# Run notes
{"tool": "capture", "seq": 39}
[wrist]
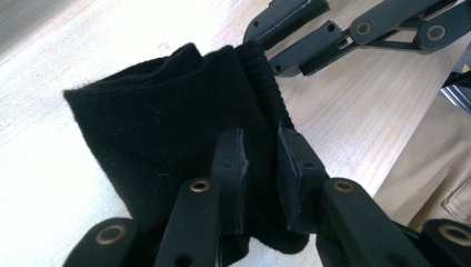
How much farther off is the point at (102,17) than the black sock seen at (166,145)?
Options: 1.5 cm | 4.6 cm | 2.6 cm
4.6 cm
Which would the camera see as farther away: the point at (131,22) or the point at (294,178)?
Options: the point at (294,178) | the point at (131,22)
the point at (131,22)
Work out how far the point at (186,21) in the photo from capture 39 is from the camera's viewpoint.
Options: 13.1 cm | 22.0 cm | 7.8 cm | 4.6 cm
13.1 cm
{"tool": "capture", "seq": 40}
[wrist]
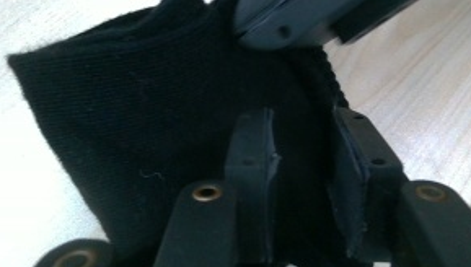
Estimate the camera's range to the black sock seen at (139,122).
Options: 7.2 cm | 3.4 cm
7.2 cm
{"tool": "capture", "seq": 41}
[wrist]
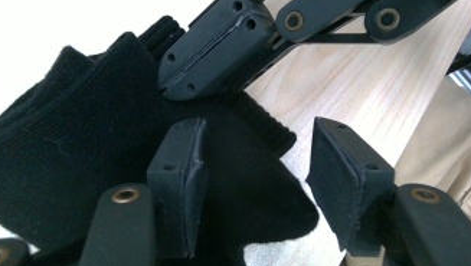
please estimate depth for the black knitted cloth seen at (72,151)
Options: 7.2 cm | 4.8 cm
7.2 cm
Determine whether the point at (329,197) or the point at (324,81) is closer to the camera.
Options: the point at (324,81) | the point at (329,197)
the point at (329,197)
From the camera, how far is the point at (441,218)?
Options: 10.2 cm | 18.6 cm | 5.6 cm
5.6 cm
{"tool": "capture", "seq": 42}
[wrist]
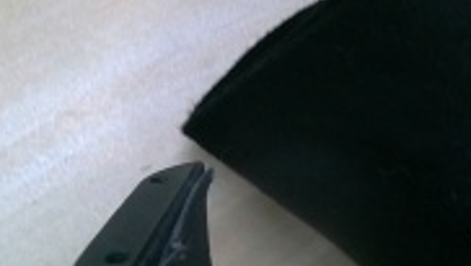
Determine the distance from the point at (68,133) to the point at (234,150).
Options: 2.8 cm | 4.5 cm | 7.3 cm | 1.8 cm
4.5 cm
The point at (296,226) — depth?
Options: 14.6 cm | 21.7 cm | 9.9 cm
14.6 cm
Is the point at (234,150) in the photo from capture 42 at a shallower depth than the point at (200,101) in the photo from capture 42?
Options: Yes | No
Yes
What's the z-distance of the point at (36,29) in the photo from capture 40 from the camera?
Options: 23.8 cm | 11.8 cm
11.8 cm
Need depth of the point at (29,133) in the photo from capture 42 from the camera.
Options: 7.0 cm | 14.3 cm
14.3 cm
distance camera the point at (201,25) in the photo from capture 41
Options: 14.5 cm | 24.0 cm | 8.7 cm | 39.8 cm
8.7 cm
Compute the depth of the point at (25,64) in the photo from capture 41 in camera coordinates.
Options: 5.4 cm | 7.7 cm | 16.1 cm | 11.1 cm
11.1 cm
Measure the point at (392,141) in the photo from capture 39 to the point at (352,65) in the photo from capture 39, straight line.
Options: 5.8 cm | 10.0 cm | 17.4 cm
5.8 cm
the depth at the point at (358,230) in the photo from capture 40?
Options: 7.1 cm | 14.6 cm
7.1 cm
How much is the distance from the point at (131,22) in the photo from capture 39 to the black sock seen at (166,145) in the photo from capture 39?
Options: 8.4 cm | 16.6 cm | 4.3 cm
8.4 cm
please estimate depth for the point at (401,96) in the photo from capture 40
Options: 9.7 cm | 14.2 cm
14.2 cm
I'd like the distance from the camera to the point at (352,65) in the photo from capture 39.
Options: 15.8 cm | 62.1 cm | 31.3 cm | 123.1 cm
15.8 cm
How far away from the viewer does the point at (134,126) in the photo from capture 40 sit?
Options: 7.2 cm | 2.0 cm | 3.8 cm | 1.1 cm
7.2 cm
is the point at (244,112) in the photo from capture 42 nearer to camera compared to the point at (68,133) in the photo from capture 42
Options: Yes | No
Yes
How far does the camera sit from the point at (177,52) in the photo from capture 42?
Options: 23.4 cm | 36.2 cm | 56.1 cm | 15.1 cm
15.1 cm
